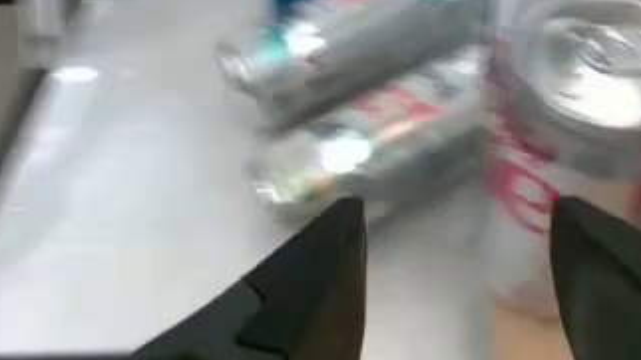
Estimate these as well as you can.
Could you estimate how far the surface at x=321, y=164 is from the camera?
29.9 cm

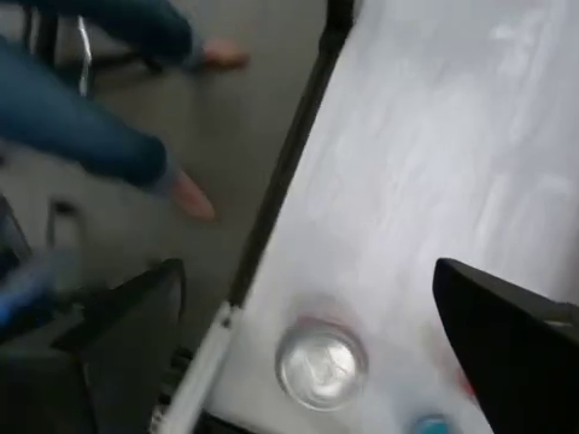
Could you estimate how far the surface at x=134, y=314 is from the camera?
7.1 cm

